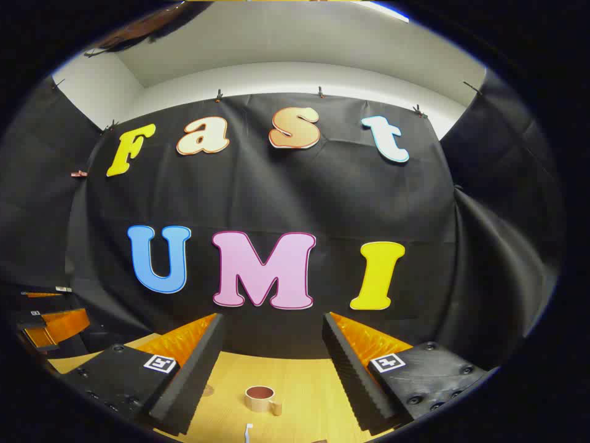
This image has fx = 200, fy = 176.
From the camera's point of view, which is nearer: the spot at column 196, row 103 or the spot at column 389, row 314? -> The spot at column 389, row 314
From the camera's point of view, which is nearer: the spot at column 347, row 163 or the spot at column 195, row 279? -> The spot at column 195, row 279
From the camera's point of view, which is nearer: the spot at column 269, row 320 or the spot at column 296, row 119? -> The spot at column 269, row 320
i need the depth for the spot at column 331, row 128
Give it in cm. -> 77.5 cm
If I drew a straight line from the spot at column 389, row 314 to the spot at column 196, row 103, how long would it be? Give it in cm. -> 140.3 cm
